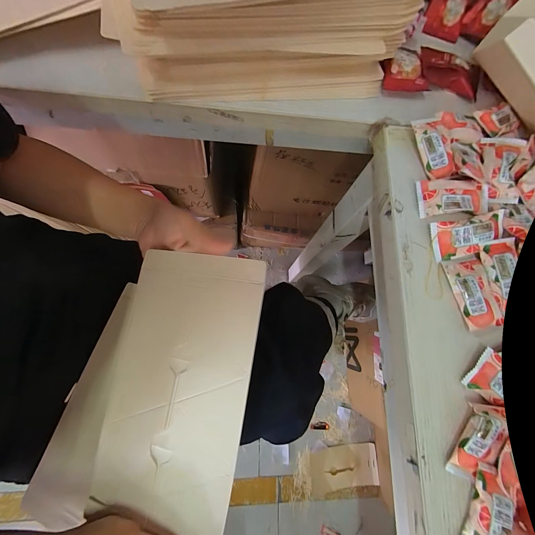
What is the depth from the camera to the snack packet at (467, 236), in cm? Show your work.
Edges: (431, 242), (503, 228)
True size across the line of sight ~ 7.3 cm
Size in pixels = sqrt((503 - 431)**2 + (242 - 228)**2) = 73 px
Focal length ~ 250 px
Depth = focal length * true size / size in pixels = 250 * 7.3 / 73 = 25.0 cm
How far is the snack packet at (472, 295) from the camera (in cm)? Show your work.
Edges: (459, 261), (486, 328)
True size across the line of sight ~ 6.9 cm
Size in pixels = sqrt((486 - 459)**2 + (328 - 261)**2) = 72 px
Depth = focal length * true size / size in pixels = 250 * 6.9 / 72 = 24.0 cm
